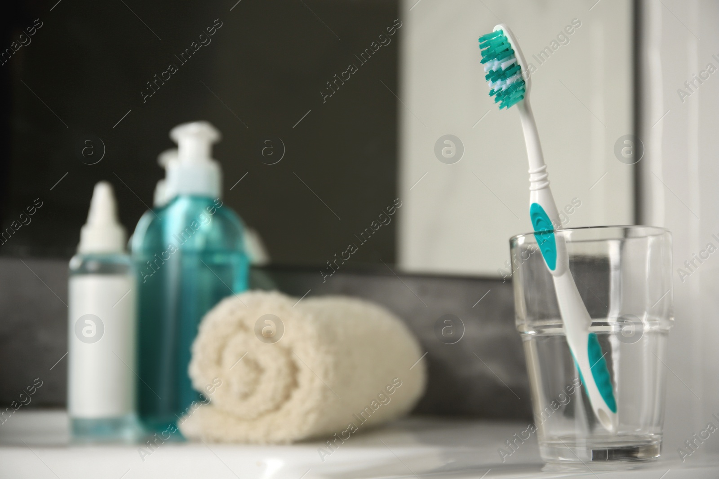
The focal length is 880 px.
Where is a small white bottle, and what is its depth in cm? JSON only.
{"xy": [102, 328], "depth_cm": 49.3}
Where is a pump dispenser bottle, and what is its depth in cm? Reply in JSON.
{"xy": [183, 272], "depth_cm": 51.8}
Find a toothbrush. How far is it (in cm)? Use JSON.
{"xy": [548, 222], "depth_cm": 39.5}
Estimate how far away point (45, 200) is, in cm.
57.1
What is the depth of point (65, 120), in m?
0.579
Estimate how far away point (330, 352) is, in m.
0.459
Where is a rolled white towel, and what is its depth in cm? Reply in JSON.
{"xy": [300, 368], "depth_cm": 45.7}
